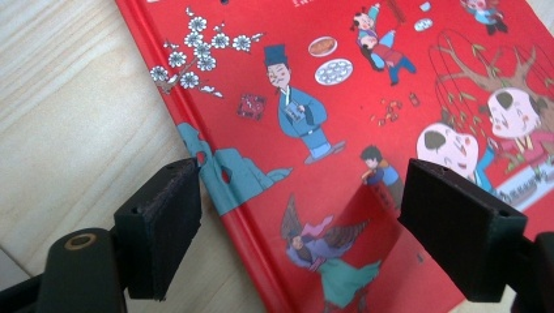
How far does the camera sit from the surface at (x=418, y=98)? 11.1 centimeters
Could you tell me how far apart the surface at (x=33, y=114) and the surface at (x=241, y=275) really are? 10.3 centimeters
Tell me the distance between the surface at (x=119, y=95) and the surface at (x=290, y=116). 7.2 centimeters
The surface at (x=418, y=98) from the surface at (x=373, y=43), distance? 2.8 centimeters
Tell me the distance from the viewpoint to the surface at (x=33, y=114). 11.1 centimeters
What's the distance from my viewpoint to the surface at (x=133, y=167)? 11.1 centimeters
